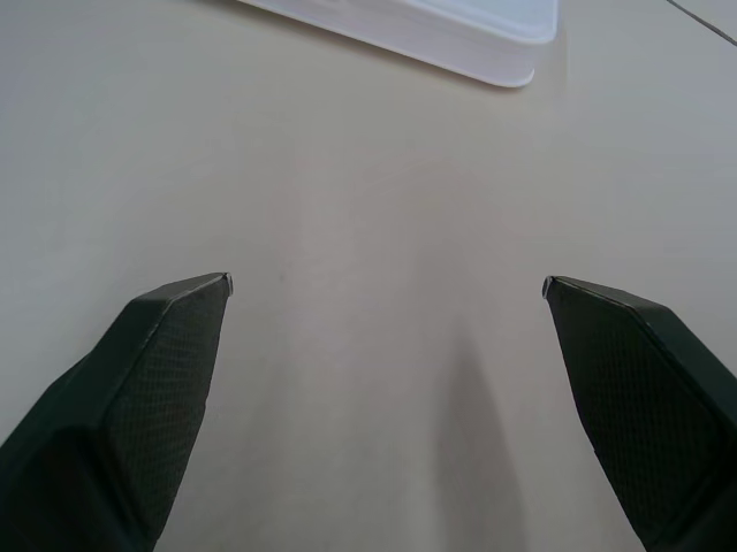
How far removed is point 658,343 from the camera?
0.065m

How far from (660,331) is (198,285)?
76mm

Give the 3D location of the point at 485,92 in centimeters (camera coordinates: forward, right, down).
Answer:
(18.4, 5.0, -7.5)

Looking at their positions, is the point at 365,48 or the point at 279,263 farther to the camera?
the point at 365,48

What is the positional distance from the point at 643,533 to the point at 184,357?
75 mm

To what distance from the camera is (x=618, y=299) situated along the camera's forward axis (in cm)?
7.6

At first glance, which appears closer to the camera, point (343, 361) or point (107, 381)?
point (107, 381)

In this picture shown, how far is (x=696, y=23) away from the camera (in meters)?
0.256

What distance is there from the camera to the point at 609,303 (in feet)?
0.248

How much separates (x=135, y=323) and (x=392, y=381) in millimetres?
68

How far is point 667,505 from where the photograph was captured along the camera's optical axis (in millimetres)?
62

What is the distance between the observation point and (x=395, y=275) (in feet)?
0.432

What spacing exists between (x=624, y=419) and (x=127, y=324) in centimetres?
7.7

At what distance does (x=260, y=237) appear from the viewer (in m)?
0.129

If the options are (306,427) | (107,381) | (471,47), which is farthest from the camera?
(471,47)

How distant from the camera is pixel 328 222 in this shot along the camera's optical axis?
13.6 centimetres

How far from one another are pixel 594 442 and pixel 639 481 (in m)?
0.012

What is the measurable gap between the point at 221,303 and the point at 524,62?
0.154m

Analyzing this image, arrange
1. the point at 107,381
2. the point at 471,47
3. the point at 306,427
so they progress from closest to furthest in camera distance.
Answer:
the point at 107,381 < the point at 306,427 < the point at 471,47

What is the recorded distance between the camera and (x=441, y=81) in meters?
0.181

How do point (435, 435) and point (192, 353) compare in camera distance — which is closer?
point (192, 353)

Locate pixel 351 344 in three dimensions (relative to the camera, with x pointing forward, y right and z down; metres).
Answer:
(0.119, -0.003, 0.018)

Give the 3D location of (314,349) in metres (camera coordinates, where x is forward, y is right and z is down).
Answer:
(0.116, -0.012, 0.019)
